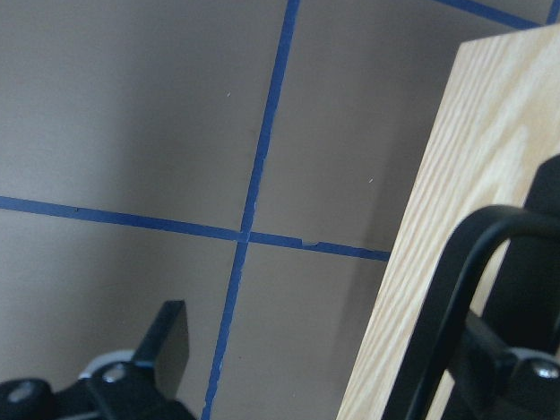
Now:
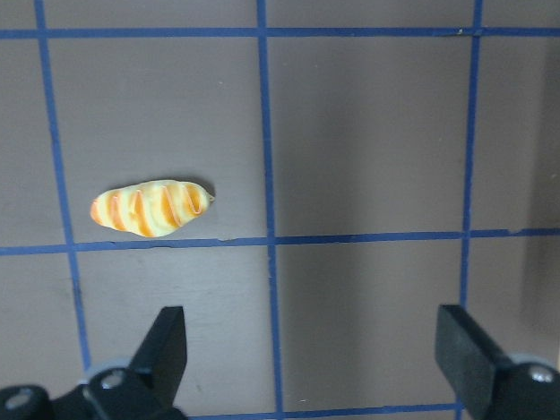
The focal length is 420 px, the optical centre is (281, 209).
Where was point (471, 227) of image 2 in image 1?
[253, 228]
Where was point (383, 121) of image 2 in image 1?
[144, 43]
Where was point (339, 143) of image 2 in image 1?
[68, 59]
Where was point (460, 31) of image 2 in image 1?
out of view
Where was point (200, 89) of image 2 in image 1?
out of view
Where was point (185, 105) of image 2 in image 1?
out of view
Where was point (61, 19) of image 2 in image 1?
out of view
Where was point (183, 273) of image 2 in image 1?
out of view
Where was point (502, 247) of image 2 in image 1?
[290, 262]
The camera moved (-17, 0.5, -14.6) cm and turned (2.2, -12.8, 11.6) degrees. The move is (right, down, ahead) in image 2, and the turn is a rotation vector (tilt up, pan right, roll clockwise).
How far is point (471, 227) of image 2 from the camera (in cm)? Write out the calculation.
Same point in image 1: (253, 228)
Lens distortion: small
Corrected for the turn = (253, 228) rotated by (-2.2, 12.8, -11.6) degrees = (353, 240)
Parallax in x = 353 - 471 = -118 px
Pixels from centre = 353 - 281 = 72 px
Depth = (focal length · move right - pixels from centre · move ahead) / parallax = (420 · (-17) - 72 · (-14.6)) / (-118) = (-7140 - (-1051.2)) / (-118) = -6088.8 / (-118) = 51.6 cm
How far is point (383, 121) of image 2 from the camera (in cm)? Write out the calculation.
Same point in image 1: (144, 43)
Lens distortion: small
Corrected for the turn = (144, 43) rotated by (-2.2, 12.8, -11.6) degrees = (216, 89)
Parallax in x = 216 - 383 = -167 px
Pixels from centre = 216 - 281 = -65 px
Depth = (focal length · move right - pixels from centre · move ahead) / parallax = (420 · (-17) - (-65) · (-14.6)) / (-167) = (-7140 - 949) / (-167) = -8089 / (-167) = 48.4 cm
